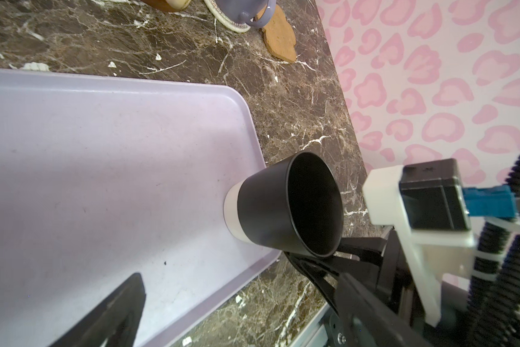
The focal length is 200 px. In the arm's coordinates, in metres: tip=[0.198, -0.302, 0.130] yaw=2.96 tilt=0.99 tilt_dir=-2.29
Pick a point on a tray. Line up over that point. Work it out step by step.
Tray: at (99, 166)
Going straight down, the gripper lands at: (153, 266)
Error right in the picture ≈ -0.055 m
Error up in the picture ≈ 0.075 m
Picture right, in the arm's axes = (cos(yaw), sin(yaw)) = (cos(2.96), sin(2.96)) = (-0.984, 0.181)
Picture up, in the arm's axes = (-sin(yaw), cos(yaw)) = (-0.181, -0.984)
Move = error right * picture right + error up * picture up = -0.055 * (-0.984, 0.181) + 0.075 * (-0.181, -0.984) = (0.041, -0.084) m
New position = tip + move = (0.198, -0.302) + (0.041, -0.084) = (0.239, -0.386) m
Distance to move = sqrt(0.041^2 + (-0.084)^2) = 0.093 m
Lined up before the move (within 0.02 m)? 0.093 >= 0.02, so no
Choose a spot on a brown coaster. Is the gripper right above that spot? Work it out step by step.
Brown coaster: at (279, 33)
Going straight down, the gripper lands at: (153, 266)
Error right in the picture ≈ 0.187 m
Error up in the picture ≈ 0.385 m
Picture right, in the arm's axes = (cos(yaw), sin(yaw)) = (cos(2.96), sin(2.96)) = (-0.984, 0.181)
Picture up, in the arm's axes = (-sin(yaw), cos(yaw)) = (-0.181, -0.984)
Move = error right * picture right + error up * picture up = 0.187 * (-0.984, 0.181) + 0.385 * (-0.181, -0.984) = (-0.254, -0.345) m
New position = tip + move = (0.198, -0.302) + (-0.254, -0.345) = (-0.056, -0.647) m
Distance to move = sqrt((-0.254)^2 + (-0.345)^2) = 0.428 m
Lined up (within 0.02 m)? 0.428 >= 0.02, so no
